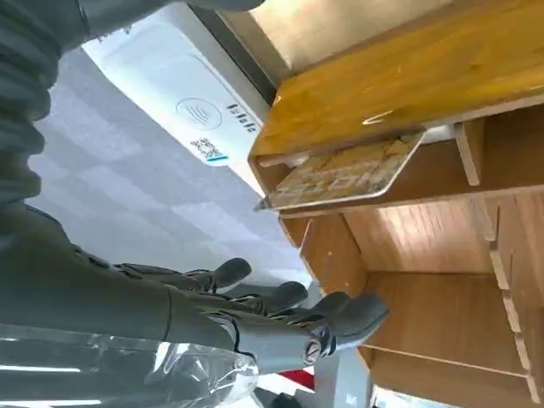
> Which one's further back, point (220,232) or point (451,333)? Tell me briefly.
Point (220,232).
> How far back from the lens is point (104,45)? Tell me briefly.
The depth is 0.209 m.
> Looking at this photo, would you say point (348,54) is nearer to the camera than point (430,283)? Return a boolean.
True
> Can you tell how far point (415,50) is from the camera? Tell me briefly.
Maybe 0.153 m.
